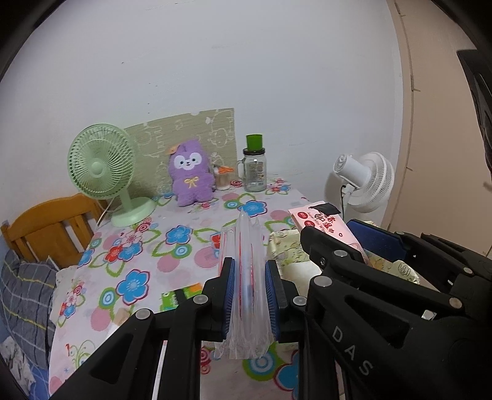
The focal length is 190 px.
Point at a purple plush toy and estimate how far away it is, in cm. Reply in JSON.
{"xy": [191, 174], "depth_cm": 56.6}
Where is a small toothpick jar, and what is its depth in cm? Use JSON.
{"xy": [222, 178], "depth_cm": 64.6}
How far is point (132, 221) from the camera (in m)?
0.515
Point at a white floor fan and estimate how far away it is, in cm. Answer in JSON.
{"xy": [366, 182], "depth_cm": 69.3}
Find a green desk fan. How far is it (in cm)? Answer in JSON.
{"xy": [105, 166], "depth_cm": 37.0}
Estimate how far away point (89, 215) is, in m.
0.600
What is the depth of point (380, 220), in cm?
117.7
